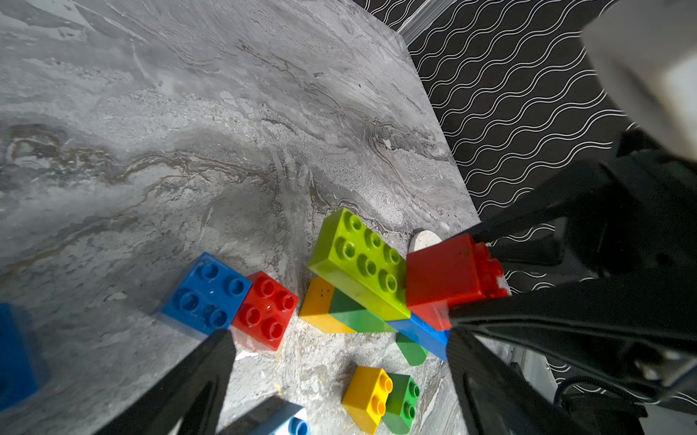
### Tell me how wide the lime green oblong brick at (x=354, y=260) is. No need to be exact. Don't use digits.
Three centimetres

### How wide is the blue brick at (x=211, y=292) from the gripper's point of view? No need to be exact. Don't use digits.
Three centimetres

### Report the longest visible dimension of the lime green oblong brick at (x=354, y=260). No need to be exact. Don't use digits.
Six centimetres

